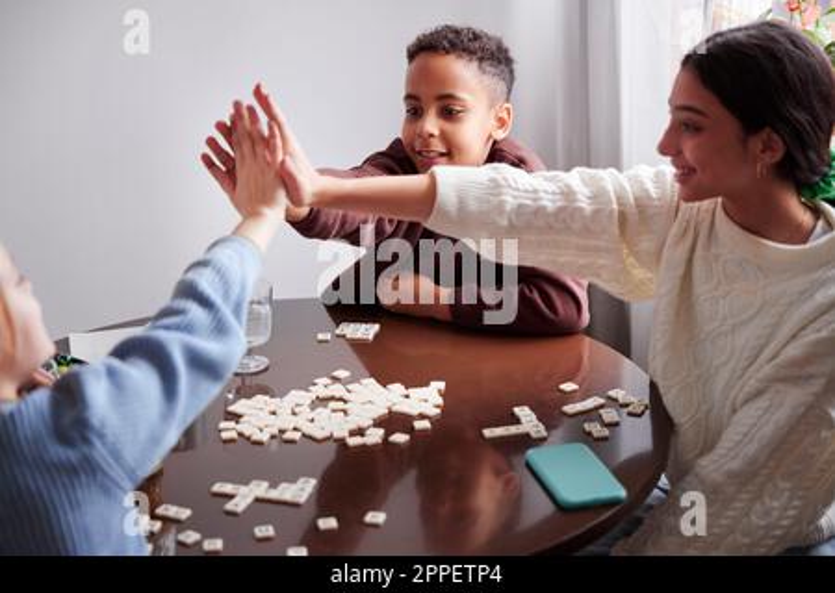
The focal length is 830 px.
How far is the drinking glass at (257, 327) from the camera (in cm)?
152.0
